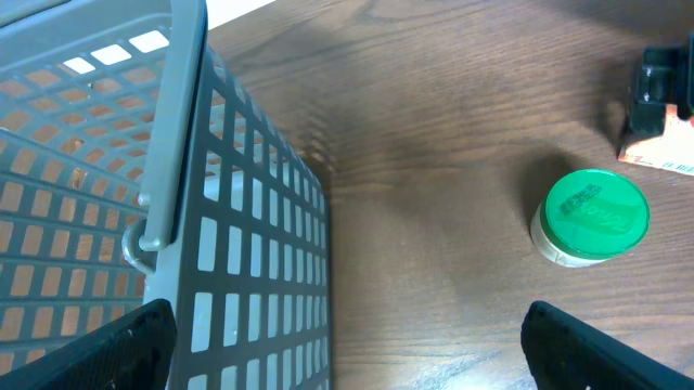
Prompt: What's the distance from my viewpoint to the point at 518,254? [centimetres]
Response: around 34cm

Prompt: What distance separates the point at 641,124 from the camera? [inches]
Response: around 10in

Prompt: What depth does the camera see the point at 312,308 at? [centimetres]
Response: around 30cm

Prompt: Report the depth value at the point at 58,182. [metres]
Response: around 0.34m

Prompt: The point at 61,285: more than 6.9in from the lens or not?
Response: yes

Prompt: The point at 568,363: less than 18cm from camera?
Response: yes

